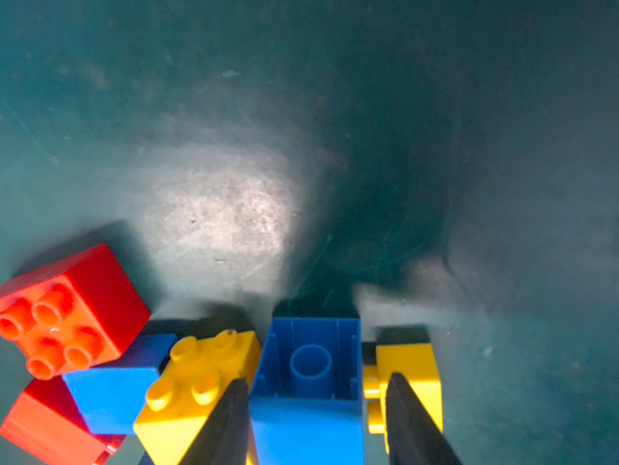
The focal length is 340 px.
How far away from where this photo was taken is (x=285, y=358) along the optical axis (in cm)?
11.8

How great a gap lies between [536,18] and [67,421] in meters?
0.20

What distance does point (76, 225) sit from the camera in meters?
0.12

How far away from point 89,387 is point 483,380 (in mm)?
145

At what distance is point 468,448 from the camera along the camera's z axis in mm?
146

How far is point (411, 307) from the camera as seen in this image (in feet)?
0.40

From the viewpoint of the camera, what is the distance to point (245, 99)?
0.10m

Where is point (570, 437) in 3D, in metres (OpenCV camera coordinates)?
(0.100, 0.073, 0.138)

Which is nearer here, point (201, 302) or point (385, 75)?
point (385, 75)

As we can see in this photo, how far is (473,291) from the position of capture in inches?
4.55

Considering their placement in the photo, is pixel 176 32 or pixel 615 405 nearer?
pixel 176 32

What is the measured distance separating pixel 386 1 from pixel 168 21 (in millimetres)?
59

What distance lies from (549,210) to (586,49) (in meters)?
0.04

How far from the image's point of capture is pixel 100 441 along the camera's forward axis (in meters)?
0.14

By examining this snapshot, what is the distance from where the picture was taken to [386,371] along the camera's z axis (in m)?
0.12

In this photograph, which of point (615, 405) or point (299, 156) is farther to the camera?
point (615, 405)

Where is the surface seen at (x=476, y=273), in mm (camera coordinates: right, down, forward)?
(54, 12, 113)

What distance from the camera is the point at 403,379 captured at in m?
0.09

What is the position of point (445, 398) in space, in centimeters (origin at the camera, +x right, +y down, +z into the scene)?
(5.2, 5.9, 13.6)

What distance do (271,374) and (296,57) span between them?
0.09 meters

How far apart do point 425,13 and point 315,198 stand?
0.183 ft
